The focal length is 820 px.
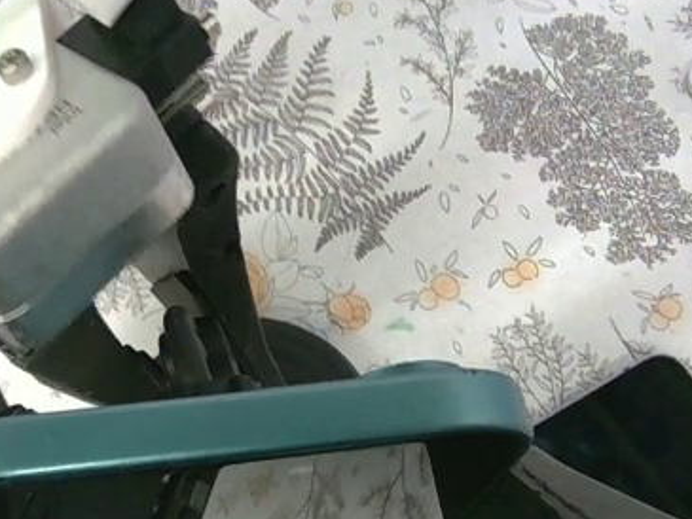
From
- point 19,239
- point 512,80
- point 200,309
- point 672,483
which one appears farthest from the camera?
point 512,80

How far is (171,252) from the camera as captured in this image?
8.27 inches

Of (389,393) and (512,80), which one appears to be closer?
(389,393)

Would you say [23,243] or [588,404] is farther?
[588,404]

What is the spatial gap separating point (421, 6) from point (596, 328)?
182mm

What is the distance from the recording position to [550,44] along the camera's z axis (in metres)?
0.42

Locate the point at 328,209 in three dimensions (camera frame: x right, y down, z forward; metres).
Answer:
(-0.009, -0.023, 0.389)

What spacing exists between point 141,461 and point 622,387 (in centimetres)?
29.3

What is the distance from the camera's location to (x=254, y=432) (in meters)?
0.09

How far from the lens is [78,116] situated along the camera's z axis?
0.12m

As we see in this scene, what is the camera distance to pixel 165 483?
96 millimetres

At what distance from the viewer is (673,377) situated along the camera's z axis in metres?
0.35

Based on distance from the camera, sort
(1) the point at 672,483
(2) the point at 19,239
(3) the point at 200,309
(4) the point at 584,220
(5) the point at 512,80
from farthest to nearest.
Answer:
1. (5) the point at 512,80
2. (4) the point at 584,220
3. (1) the point at 672,483
4. (3) the point at 200,309
5. (2) the point at 19,239

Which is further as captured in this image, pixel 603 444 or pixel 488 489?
pixel 603 444

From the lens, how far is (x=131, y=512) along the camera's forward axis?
10.0cm

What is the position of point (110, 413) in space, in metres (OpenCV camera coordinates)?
(-0.028, 0.018, 0.093)

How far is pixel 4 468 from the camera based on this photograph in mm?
88

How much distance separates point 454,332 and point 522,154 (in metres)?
0.09

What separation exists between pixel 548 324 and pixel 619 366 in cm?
3.3

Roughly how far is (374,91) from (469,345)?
0.13m

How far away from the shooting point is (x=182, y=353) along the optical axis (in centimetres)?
21.4

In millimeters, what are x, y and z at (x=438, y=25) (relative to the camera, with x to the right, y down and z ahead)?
(44, -115, 424)

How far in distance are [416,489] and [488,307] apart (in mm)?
264
